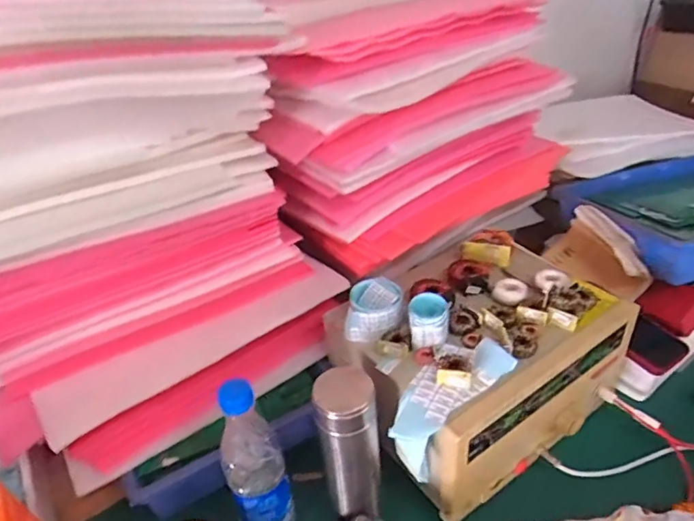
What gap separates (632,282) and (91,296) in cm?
74.0

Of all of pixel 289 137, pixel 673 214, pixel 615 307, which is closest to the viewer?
pixel 615 307

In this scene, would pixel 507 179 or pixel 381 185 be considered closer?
pixel 381 185

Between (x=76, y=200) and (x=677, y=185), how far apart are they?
0.924m

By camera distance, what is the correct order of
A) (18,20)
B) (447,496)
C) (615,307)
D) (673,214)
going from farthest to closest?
1. (673,214)
2. (615,307)
3. (447,496)
4. (18,20)

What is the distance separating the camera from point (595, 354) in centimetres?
60.6

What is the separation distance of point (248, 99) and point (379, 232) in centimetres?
24.9

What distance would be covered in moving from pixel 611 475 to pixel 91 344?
0.644 meters

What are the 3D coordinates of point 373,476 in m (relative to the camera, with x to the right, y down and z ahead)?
(0.029, 0.235, 0.549)

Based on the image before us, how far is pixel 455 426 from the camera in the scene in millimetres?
490

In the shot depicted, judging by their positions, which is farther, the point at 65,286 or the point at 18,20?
the point at 65,286

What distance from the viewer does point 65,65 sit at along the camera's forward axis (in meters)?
0.483

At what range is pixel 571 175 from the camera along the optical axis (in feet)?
2.916

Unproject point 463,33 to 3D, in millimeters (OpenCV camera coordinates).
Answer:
(158, -309, 686)

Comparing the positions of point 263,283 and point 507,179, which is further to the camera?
point 507,179

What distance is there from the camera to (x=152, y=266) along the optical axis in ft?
2.031

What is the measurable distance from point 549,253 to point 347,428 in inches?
19.70

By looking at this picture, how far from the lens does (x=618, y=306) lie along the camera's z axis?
60.7 cm

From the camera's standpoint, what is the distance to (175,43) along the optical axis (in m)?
0.509

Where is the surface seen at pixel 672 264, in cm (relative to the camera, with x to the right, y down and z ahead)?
(44.8, 0.5, 69.4)

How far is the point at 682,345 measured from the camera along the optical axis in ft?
2.208

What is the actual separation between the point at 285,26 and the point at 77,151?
0.257 meters

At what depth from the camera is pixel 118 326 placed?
0.627 meters
